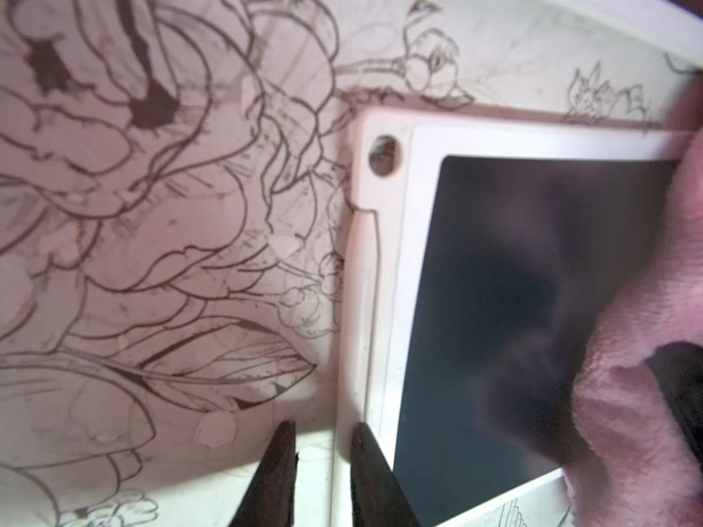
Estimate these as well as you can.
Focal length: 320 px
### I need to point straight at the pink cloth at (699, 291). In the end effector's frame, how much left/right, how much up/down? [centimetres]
It's 10.9 cm to the right and 3.9 cm up.

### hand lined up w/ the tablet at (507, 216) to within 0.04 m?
no

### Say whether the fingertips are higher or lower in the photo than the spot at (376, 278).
The fingertips are lower in the photo.

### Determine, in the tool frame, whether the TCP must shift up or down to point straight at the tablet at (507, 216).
To aim directly at the tablet at (507, 216), the end effector must shift, in its own frame, up.

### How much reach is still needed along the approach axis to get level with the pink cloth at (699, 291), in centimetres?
1.6 cm.

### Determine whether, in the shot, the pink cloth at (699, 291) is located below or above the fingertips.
In the shot, the pink cloth at (699, 291) is above the fingertips.

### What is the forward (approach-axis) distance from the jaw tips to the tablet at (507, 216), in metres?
Around 0.020 m to go.

